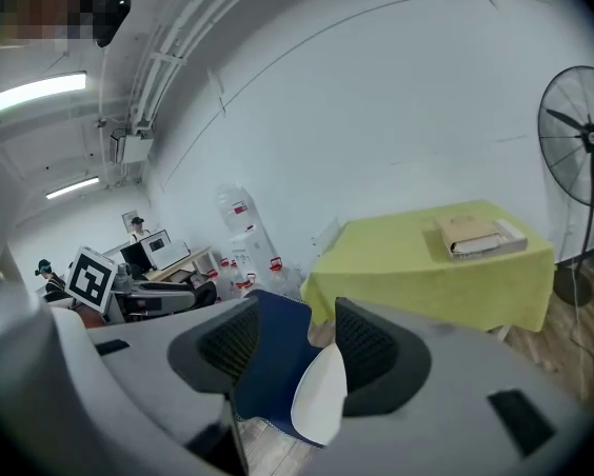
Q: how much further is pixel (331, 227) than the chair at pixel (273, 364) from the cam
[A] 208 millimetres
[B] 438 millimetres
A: [B] 438 millimetres
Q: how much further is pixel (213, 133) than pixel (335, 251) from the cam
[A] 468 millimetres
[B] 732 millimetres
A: [B] 732 millimetres
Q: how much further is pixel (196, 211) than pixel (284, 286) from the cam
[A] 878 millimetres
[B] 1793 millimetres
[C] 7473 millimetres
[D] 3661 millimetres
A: [A] 878 millimetres
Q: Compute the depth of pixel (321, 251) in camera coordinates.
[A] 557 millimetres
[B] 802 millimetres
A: [B] 802 millimetres
